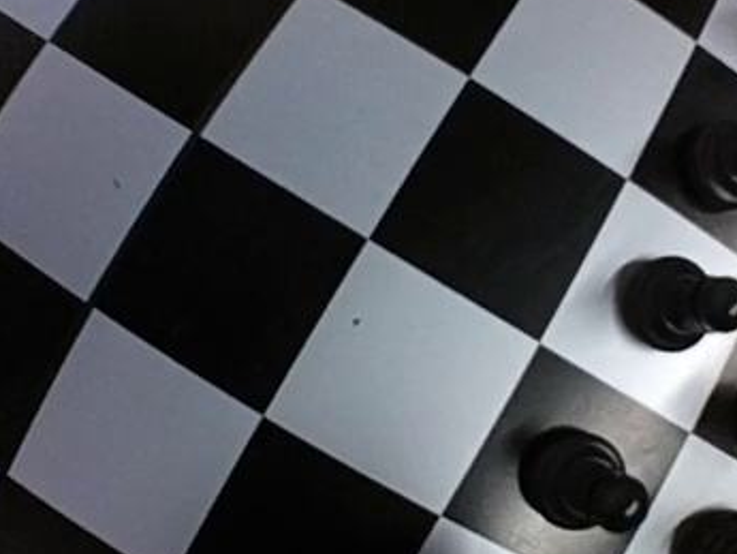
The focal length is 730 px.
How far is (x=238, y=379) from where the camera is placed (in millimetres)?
110

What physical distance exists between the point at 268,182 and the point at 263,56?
0.021 metres

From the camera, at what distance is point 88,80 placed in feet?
0.368

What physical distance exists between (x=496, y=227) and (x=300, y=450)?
0.046m

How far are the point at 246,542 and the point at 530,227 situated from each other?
67 millimetres

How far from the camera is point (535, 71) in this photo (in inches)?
4.58

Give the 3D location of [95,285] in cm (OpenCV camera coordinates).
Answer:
(-4.3, 0.1, 11.0)

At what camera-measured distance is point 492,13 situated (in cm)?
11.7

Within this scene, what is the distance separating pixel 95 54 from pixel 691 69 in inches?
4.09

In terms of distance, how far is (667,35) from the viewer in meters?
0.118

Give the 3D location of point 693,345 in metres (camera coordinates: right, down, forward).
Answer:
(0.053, 0.011, 0.110)

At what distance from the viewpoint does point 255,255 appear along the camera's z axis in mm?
111

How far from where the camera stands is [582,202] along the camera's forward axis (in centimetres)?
11.5

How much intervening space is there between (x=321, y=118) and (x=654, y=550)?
91 millimetres

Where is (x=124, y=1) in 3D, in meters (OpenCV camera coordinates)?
(-0.042, -0.046, 0.114)

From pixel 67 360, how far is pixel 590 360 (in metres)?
0.084

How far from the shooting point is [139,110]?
0.112 metres

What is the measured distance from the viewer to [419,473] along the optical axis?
110mm
